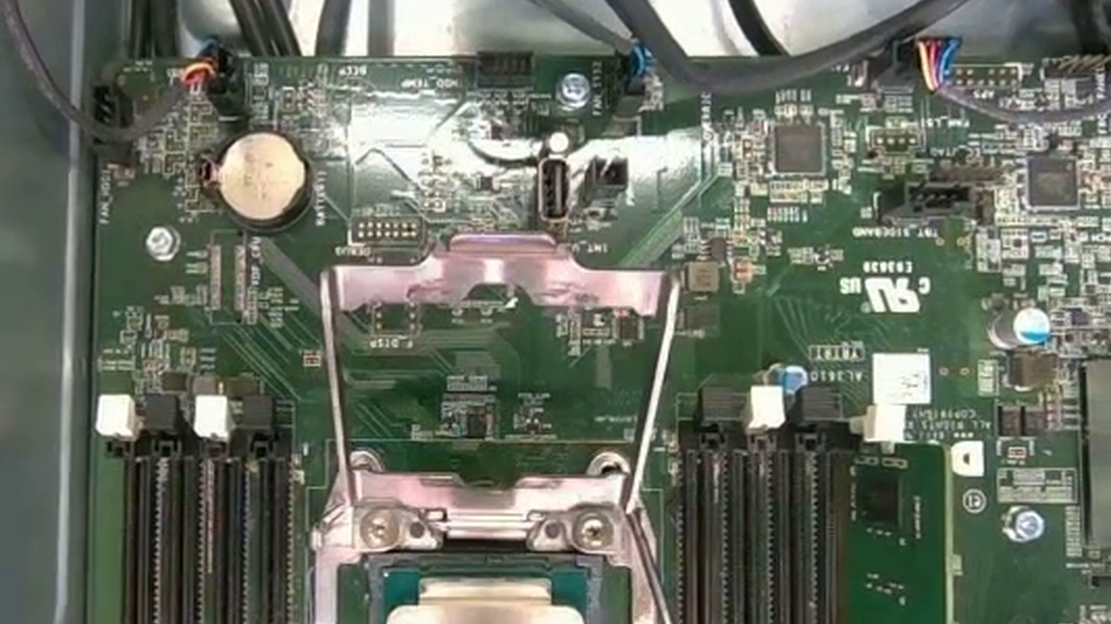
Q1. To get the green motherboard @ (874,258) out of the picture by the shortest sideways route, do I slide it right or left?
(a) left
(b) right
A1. (b)

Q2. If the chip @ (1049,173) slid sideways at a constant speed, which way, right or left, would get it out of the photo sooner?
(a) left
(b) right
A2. (b)

